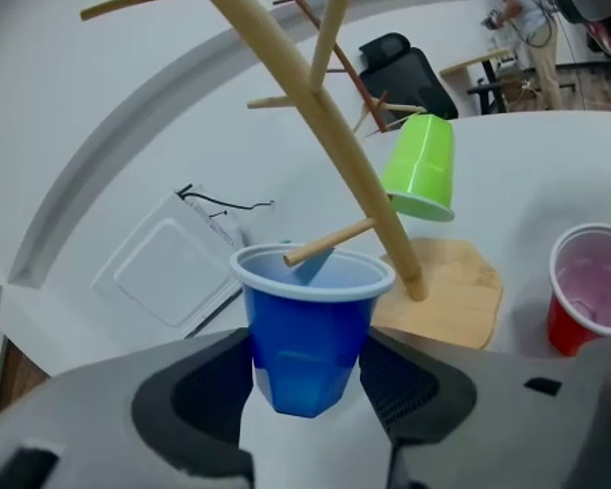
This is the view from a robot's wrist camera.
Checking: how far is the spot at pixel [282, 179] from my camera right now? 968 millimeters
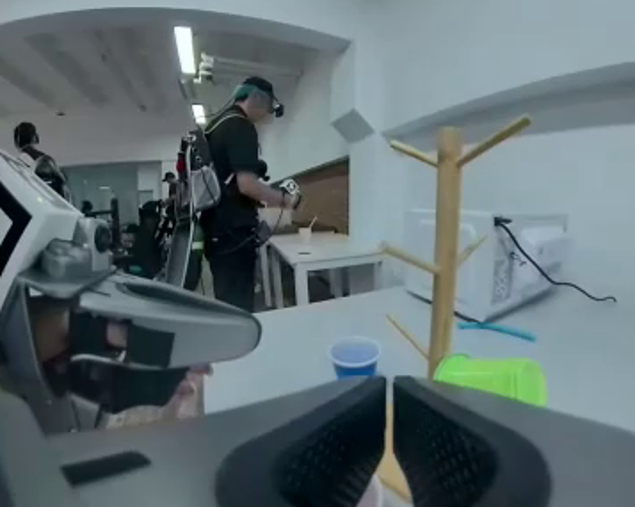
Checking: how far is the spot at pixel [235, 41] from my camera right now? 3042 millimeters
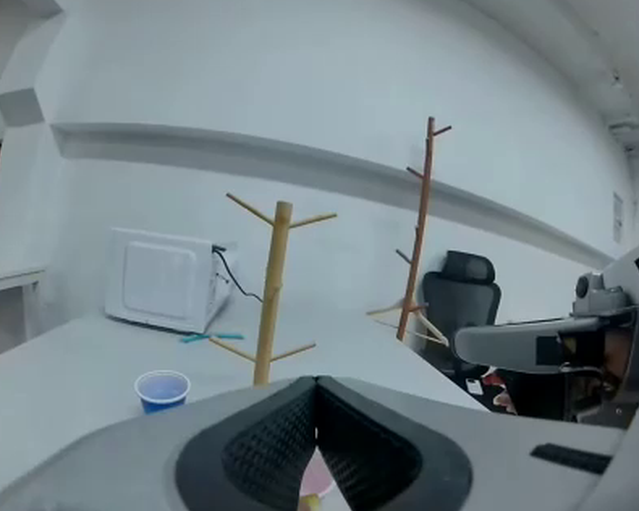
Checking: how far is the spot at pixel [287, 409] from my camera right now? 83 millimeters
